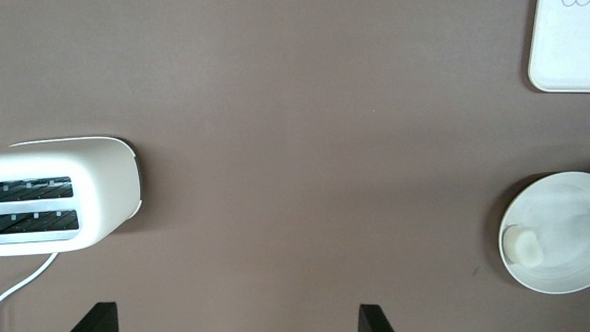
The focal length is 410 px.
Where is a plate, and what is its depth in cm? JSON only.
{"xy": [556, 207], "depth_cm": 64.8}
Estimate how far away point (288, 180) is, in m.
0.651
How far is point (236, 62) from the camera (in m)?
0.617
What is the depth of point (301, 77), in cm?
61.9
